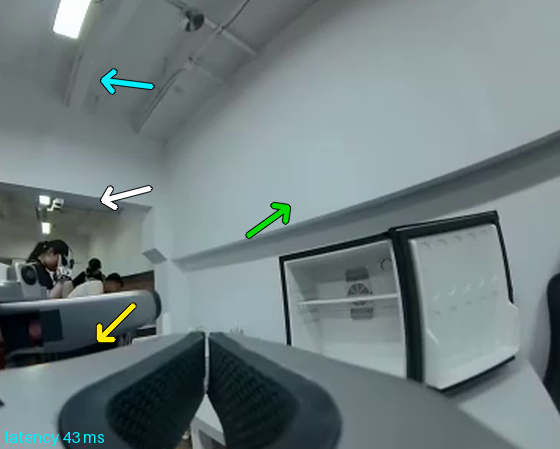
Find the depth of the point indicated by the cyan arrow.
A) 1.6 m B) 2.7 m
A) 1.6 m
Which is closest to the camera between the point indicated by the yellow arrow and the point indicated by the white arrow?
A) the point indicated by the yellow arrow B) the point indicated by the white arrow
A) the point indicated by the yellow arrow
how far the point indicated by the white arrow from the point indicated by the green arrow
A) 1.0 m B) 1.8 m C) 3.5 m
B) 1.8 m
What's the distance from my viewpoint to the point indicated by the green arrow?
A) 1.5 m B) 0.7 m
A) 1.5 m
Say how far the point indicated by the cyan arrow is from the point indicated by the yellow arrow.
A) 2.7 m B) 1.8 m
A) 2.7 m
